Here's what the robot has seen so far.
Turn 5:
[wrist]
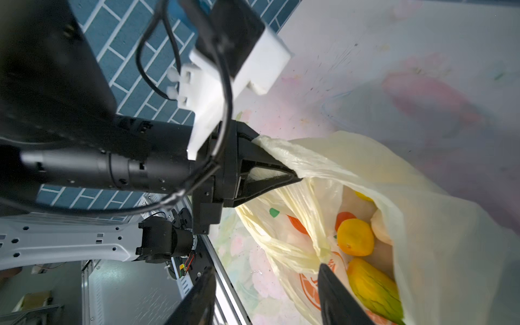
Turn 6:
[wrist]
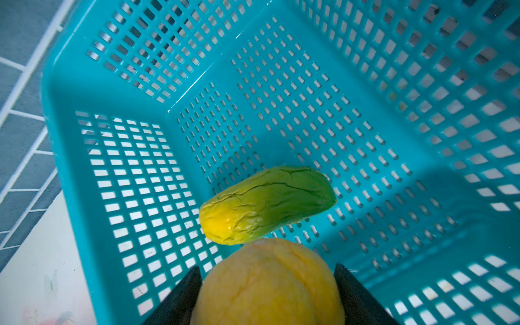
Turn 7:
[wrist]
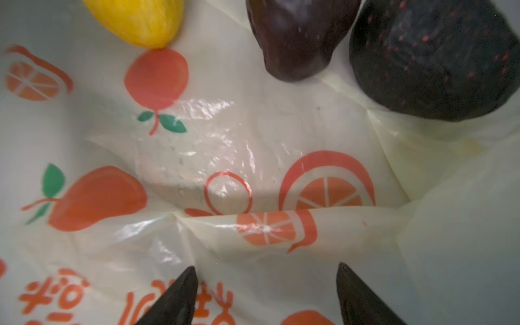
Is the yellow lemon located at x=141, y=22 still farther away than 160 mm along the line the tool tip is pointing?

no

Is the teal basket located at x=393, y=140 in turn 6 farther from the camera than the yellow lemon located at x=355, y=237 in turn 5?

no

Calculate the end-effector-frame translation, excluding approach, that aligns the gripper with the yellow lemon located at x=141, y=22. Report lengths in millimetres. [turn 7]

69 mm left, then 111 mm up

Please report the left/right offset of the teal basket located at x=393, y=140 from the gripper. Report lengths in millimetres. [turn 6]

111 mm right

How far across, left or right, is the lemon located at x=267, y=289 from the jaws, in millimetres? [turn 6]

2 mm right

